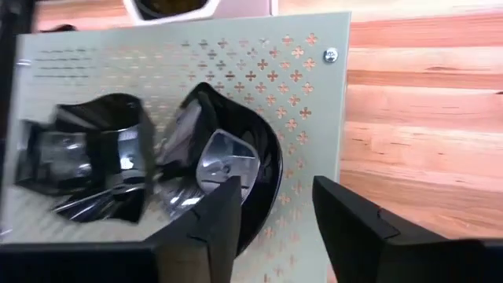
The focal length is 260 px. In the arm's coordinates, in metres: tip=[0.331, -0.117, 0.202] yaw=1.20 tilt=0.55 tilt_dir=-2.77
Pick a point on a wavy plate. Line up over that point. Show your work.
Wavy plate: at (90, 152)
Spot straight below the gripper: (307, 173)
Offset right in the image ~ -0.170 m
Offset up in the image ~ 0.012 m
Image right, in the arm's axes = (cos(yaw), sin(yaw)) = (cos(1.20), sin(1.20)) = (0.362, 0.932)
Image up, in the arm's axes = (-sin(yaw), cos(yaw)) = (-0.932, 0.362)
Move = offset right * image right + offset up * image up = -0.170 * (0.362, 0.932) + 0.012 * (-0.932, 0.362) = (-0.073, -0.154) m
Target = tip + move = (0.331, -0.117) + (-0.073, -0.154) = (0.258, -0.271) m
Length of the move = sqrt((-0.073)**2 + (-0.154)**2) = 0.170 m
Lined up already (within 0.02 m)? 0.170 >= 0.02, so no
